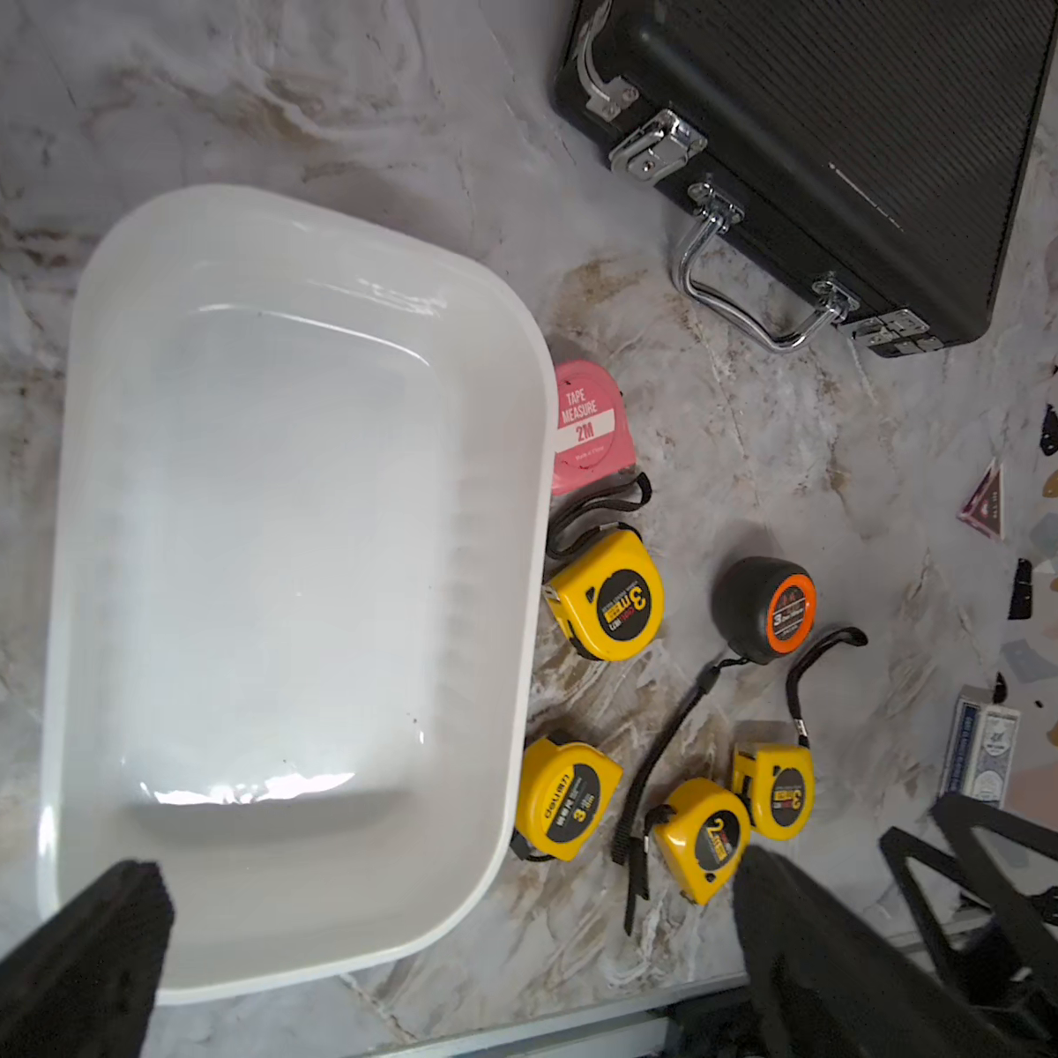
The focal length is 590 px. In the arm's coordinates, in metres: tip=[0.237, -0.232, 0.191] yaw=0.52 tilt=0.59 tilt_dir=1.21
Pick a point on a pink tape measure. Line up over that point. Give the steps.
Pink tape measure: at (593, 435)
Where the gripper would land: (259, 635)
Error right in the image ≈ 0.158 m
Error up in the image ≈ 0.081 m
Image right, in the arm's axes = (cos(yaw), sin(yaw)) = (cos(0.52), sin(0.52)) = (0.868, 0.497)
Image up, in the arm's axes = (-sin(yaw), cos(yaw)) = (-0.497, 0.868)
Move = error right × image right + error up × image up = 0.158 × (0.868, 0.497) + 0.081 × (-0.497, 0.868) = (0.097, 0.149) m
Target = tip + move = (0.237, -0.232) + (0.097, 0.149) = (0.334, -0.083) m
Length of the move = √(0.097² + 0.149²) = 0.178 m
Already lined up (within 0.02 m)? 0.178 ≥ 0.02, so no
